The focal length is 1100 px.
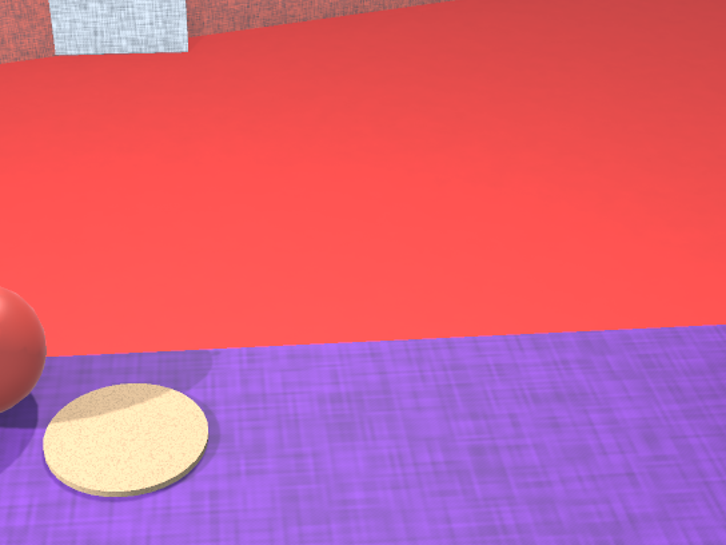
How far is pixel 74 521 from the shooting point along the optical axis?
55.3 cm

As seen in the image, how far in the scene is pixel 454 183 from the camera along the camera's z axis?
113.02 inches

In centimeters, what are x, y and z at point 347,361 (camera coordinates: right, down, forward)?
(-1.0, 5.4, 67.4)

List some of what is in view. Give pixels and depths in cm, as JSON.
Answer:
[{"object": "coaster", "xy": [126, 440], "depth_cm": 60.0}]

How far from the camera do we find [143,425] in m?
0.611

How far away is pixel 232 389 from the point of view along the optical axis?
25.48 inches

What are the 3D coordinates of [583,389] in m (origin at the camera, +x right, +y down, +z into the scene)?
(0.131, 0.069, 0.660)

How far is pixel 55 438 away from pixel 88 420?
2.2 centimetres

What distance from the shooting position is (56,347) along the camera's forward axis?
7.280 feet

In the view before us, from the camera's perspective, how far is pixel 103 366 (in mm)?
661

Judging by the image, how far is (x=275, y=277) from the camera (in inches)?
97.21

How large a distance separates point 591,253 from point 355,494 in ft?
6.890

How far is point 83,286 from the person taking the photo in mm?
2411
